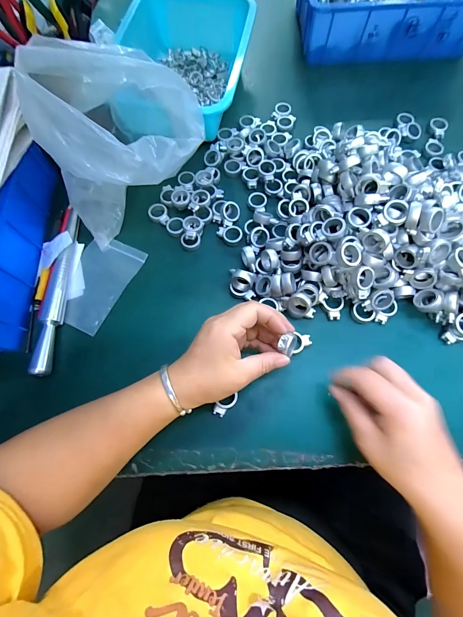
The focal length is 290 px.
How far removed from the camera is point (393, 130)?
0.430m

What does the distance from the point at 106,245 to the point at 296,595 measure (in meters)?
0.400

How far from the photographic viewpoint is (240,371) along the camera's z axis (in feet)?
0.856

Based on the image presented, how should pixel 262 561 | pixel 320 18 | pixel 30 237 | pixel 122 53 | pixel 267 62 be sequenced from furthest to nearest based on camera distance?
pixel 267 62
pixel 320 18
pixel 30 237
pixel 122 53
pixel 262 561

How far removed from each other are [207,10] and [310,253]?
1.533 ft

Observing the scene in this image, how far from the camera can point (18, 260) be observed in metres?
0.344

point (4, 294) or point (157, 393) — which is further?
point (4, 294)

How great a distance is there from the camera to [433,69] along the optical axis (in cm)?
49.5

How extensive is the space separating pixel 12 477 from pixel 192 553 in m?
0.161

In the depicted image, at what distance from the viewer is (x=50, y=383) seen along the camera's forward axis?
1.111 feet

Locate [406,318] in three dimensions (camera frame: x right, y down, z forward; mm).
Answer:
(208, 11, 346)

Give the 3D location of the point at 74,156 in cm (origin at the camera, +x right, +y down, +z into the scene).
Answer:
(-15.4, -15.0, 28.8)

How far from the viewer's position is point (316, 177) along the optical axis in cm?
38.3

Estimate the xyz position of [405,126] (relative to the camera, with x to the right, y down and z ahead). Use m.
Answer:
(0.260, -0.272, 0.437)

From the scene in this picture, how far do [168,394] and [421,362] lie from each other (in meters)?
0.283

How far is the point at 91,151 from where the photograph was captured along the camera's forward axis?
0.921 feet

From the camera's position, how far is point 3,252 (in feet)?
1.036

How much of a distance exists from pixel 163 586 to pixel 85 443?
0.118 metres

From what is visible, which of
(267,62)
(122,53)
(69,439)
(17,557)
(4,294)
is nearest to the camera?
(17,557)

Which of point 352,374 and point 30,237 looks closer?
point 352,374

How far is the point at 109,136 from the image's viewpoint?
269 mm

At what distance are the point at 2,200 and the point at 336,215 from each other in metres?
0.361
